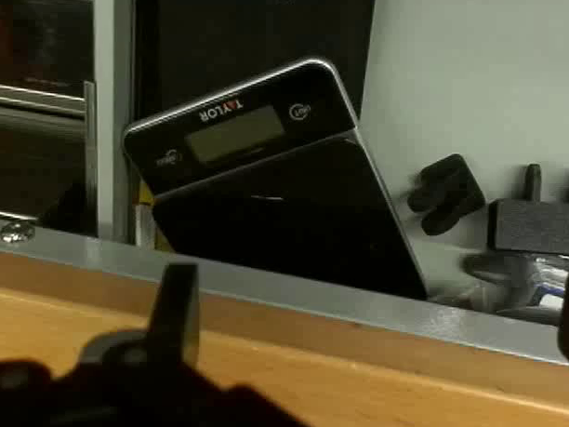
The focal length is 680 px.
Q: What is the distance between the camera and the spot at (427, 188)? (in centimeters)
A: It's 45.0 cm away.
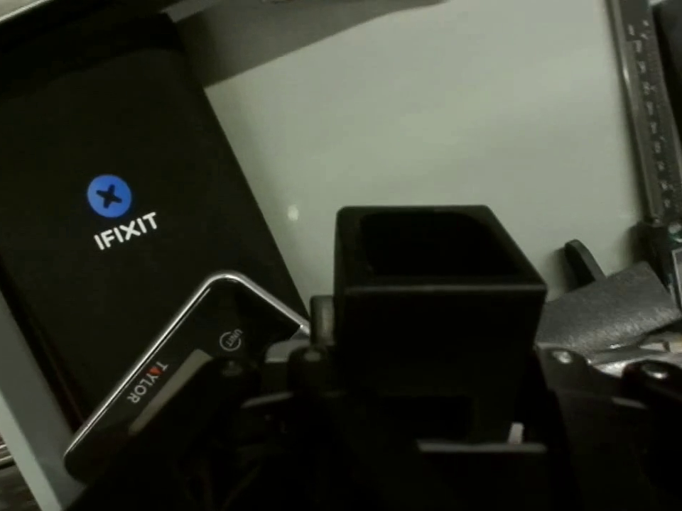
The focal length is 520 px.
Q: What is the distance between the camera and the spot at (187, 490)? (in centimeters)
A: It's 8.6 cm away.
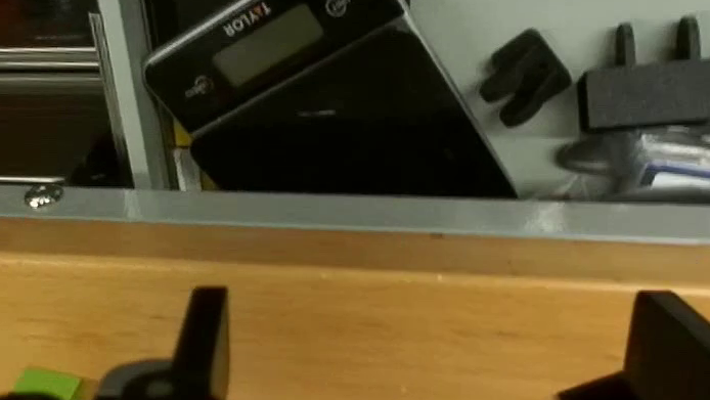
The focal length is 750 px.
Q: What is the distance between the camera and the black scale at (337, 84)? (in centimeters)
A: It's 41.5 cm away.
